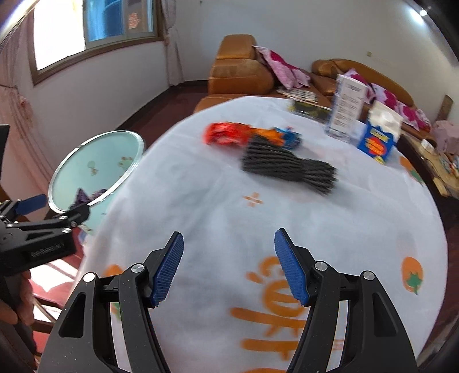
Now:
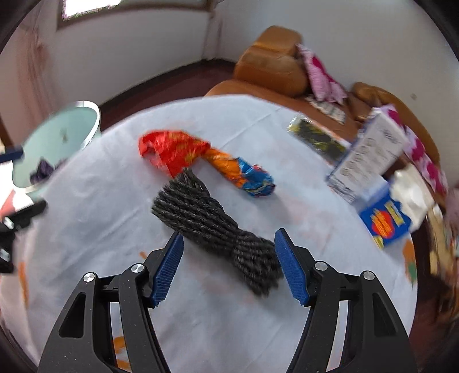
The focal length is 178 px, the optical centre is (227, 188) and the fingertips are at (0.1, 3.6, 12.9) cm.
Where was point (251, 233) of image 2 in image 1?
[310, 160]
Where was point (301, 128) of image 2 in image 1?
[296, 106]
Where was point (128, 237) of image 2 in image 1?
[230, 192]
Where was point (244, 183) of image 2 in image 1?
[283, 141]
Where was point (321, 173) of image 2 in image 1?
[321, 130]
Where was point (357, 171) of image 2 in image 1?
[343, 118]
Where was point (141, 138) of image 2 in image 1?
[208, 128]
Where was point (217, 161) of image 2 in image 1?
[261, 133]
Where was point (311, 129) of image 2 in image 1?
[303, 105]
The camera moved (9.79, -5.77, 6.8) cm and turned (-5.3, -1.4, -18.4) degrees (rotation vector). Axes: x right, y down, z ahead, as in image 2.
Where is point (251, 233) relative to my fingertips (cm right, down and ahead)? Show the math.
In image 1: (310, 160)
Lens distortion: too large to triangulate
Depth: about 13.6 cm
Right of the camera: about 1.9 cm
Down from the camera: about 3.6 cm
From the fingertips = (right, down, depth) - fingertips = (1.9, 3.6, 13.6) - (0.1, 3.6, 12.9) = (1.8, 0.0, 0.7) cm
Would closing now pinch that exact spot? maybe
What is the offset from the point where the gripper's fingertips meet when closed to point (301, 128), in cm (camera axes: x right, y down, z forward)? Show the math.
In image 1: (296, 106)
Lens distortion: too large to triangulate
Depth: about 26.5 cm
Right of the camera: about 12.4 cm
Down from the camera: about -10.0 cm
From the fingertips = (right, down, depth) - fingertips = (12.4, -10.0, 26.5) - (0.1, 3.6, 12.9) = (12.3, -13.6, 13.6) cm
Would closing now pinch that exact spot? no
